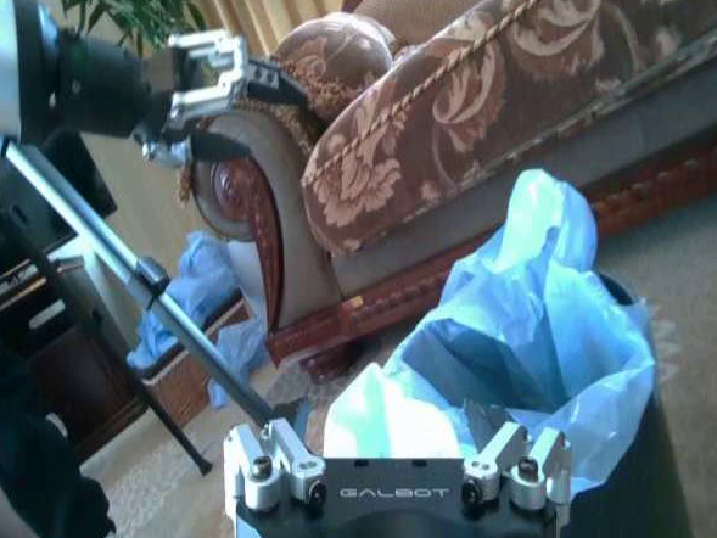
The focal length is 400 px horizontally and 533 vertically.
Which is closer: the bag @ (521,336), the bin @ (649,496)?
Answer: That's the bin.
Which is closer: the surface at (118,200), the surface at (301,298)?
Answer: That's the surface at (301,298).
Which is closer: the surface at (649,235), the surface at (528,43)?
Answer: That's the surface at (528,43).
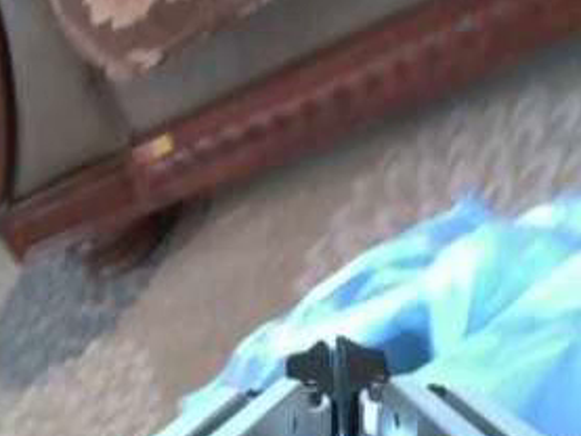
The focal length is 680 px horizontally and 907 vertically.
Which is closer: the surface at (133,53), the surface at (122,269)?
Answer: That's the surface at (133,53).
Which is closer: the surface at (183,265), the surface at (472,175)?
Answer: That's the surface at (472,175).
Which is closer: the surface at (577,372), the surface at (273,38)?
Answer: That's the surface at (577,372).
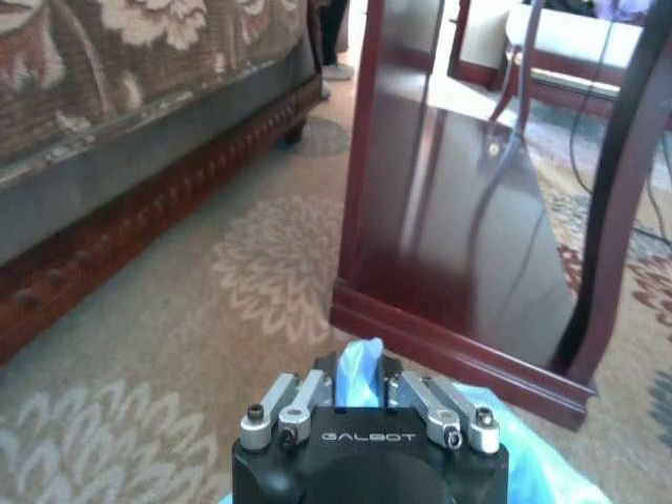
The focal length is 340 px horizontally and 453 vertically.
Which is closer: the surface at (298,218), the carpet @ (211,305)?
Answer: That's the carpet @ (211,305).
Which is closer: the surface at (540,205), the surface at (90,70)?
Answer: That's the surface at (90,70).
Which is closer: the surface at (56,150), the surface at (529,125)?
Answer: That's the surface at (56,150).
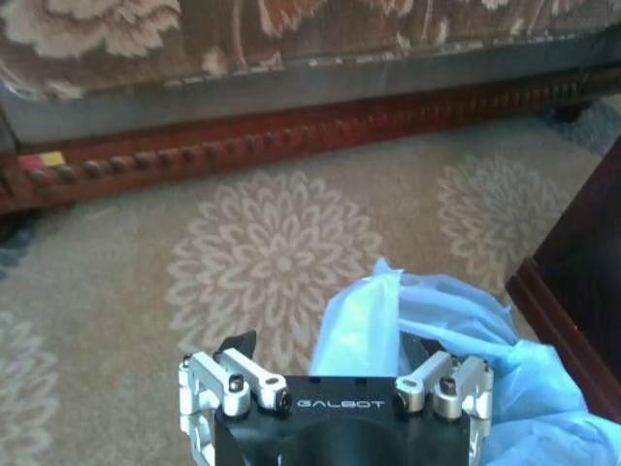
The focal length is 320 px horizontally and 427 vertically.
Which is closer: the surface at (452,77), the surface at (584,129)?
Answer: That's the surface at (452,77).
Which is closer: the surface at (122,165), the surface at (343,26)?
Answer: That's the surface at (343,26).
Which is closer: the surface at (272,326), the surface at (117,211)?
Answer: That's the surface at (272,326).
